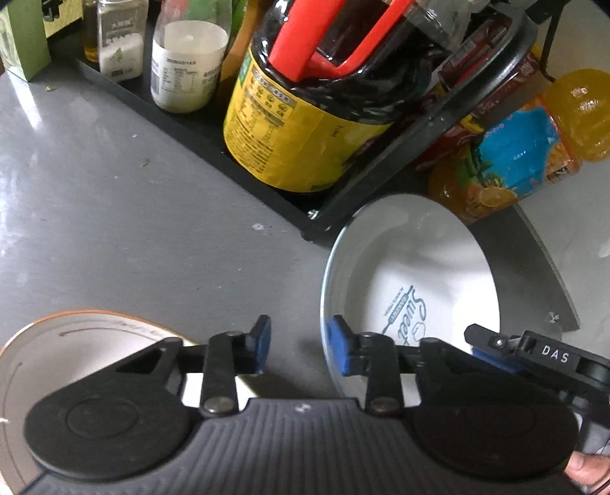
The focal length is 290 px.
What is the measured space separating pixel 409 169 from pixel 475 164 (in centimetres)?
7.6

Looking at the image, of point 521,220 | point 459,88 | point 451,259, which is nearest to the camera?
point 459,88

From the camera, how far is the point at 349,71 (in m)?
0.112

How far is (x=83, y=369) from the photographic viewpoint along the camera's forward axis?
116 mm

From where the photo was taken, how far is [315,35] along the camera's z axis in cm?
9.0

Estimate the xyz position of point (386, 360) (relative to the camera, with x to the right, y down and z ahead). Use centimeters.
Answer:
(2.6, 3.3, 8.1)

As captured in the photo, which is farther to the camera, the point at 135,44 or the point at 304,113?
the point at 135,44

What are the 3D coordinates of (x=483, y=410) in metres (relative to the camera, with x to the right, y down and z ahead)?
(0.043, 0.037, 0.050)

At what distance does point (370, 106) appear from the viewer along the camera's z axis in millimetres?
121

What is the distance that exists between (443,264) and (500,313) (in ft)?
0.464

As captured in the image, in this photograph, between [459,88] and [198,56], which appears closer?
[459,88]

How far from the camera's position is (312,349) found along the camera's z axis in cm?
19.2

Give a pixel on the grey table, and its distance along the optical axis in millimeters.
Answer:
(114, 213), 163 millimeters

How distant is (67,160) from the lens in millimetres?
154

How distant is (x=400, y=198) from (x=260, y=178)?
0.357 ft

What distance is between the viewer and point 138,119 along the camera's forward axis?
185mm

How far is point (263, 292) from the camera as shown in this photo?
0.190m
